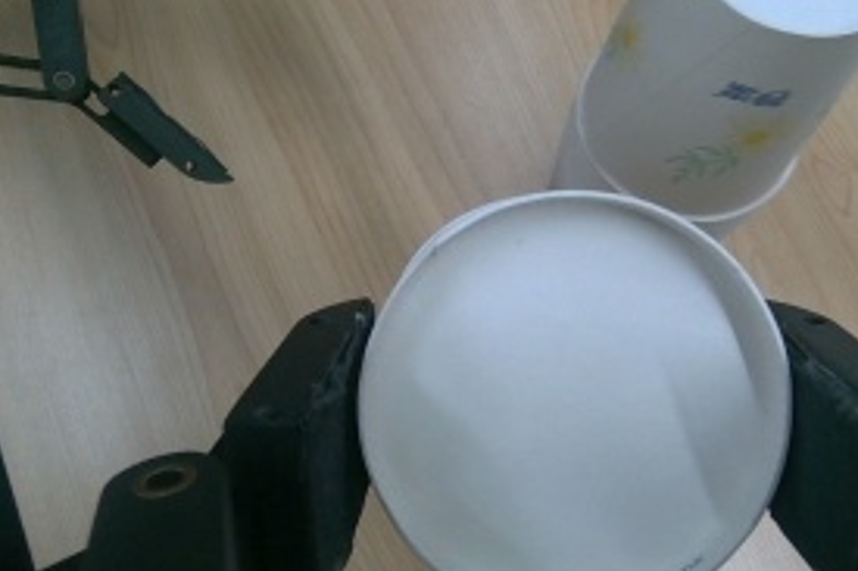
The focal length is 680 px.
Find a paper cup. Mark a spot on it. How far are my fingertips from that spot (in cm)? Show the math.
Where the fingertips would meet: pixel (551, 360), depth ≈ 11.2 cm
Paper cup: pixel (575, 394), depth ≈ 8.8 cm
Forward = object depth − fingertip depth = 8.8 − 11.2 = -2.4 cm
Right of the fingertips ≈ 0.1 cm
Down from the fingertips ≈ 0.3 cm
Total distance = √(forward² + right² + down²) = √((-2.4)² + 0.1² + 0.3²) = 2.4 cm
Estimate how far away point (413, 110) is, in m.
0.321
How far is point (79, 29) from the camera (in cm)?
17.4
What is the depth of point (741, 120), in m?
0.166
